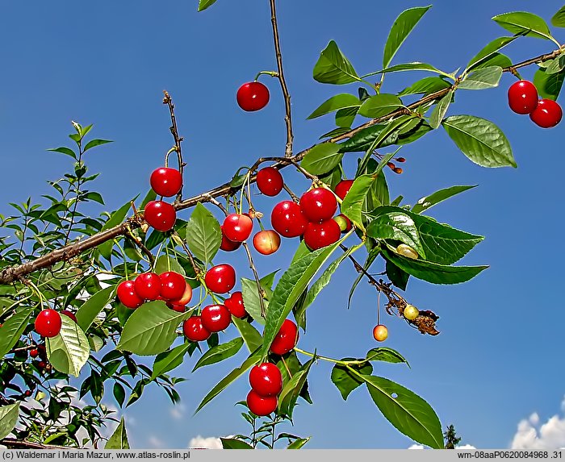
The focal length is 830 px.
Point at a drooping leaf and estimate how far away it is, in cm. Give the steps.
Pixel: (433, 269)
Edge pixels: (384, 256), (486, 268)
Span in the image = √((486 − 384)² + (268 − 256)²) = 103 px
Real span ≈ 5.1 cm
Distance from the camera = focal length × real span ÷ span in the image = 830 × 5.1 ÷ 103 = 41.1 cm
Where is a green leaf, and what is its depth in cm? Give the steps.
Pixel: (293, 289)
Edge pixels: (262, 354), (346, 235)
Span in the image = √((346 − 262)² + (354 − 235)²) = 146 px
Real span ≈ 7.1 cm
Distance from the camera = focal length × real span ÷ span in the image = 830 × 7.1 ÷ 146 = 40.4 cm
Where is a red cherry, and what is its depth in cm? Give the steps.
Pixel: (288, 219)
Edge pixels: (276, 205), (301, 235)
Span in the image = √((301 − 276)² + (235 − 205)²) = 39 px
Real span ≈ 2.2 cm
Distance from the camera = focal length × real span ÷ span in the image = 830 × 2.2 ÷ 39 = 46.8 cm
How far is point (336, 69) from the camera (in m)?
0.528
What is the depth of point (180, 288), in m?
0.546
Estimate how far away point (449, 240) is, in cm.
40.2
